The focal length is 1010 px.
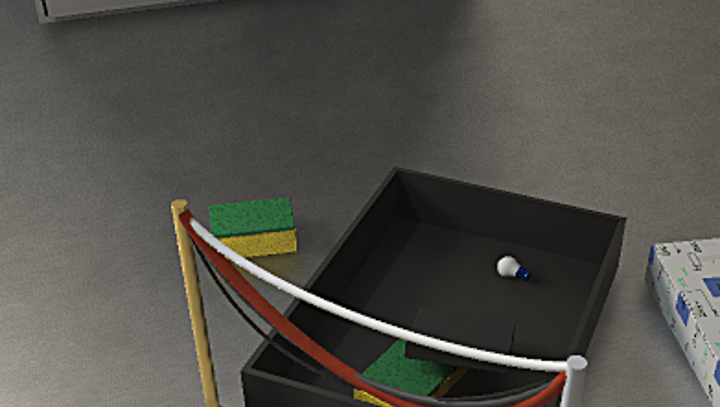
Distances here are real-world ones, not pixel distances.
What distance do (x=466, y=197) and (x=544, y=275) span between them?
0.454 feet

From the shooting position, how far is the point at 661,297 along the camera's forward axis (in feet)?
3.776

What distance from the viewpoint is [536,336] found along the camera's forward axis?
1.123 m

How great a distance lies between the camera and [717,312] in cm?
107.0

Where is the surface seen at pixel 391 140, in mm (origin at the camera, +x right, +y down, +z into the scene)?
(47, -91, 1484)

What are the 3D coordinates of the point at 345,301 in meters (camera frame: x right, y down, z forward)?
(-0.017, 0.115, 1.183)

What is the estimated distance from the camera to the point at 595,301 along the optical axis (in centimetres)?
107.1

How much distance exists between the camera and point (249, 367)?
0.993m

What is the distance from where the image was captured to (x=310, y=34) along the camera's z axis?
5.843 ft

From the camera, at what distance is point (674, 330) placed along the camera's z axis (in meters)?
1.119

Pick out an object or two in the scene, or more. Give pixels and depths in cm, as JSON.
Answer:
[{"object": "sponge", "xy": [255, 227], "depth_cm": 124.5}, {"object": "box", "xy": [461, 334], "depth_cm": 104.1}]

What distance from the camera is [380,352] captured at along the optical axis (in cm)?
110.9
